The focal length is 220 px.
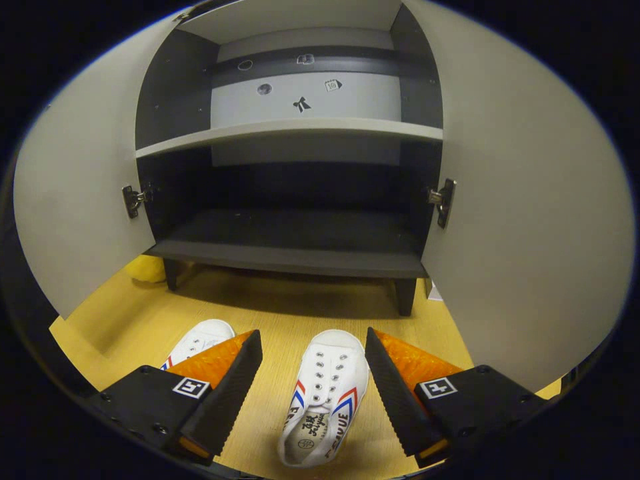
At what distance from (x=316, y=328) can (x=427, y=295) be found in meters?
0.24

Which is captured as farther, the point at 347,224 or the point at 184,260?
the point at 347,224

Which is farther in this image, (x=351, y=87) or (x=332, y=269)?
(x=351, y=87)

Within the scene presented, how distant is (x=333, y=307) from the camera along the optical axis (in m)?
0.38

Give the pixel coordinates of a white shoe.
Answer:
(324,403)

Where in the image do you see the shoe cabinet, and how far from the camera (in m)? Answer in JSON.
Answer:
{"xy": [287, 257], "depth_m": 0.316}

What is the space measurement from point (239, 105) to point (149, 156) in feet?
0.91

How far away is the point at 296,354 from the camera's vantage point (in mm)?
284

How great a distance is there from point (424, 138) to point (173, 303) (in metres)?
0.54

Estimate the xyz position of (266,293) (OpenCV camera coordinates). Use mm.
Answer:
(-108, 123, 407)

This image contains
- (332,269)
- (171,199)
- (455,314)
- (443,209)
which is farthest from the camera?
(171,199)

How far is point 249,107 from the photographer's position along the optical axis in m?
0.40

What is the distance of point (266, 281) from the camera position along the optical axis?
1.443 ft

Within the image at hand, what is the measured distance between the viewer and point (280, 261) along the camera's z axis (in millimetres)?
305

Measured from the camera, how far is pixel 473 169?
0.509ft

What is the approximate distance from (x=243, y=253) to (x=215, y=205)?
290 mm

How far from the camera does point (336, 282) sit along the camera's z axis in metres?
0.45

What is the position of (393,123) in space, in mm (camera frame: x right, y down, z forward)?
(83, -151, 197)

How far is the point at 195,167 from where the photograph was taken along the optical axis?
0.42m

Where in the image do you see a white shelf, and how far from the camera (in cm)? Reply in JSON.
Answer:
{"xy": [287, 130], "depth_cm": 22.1}
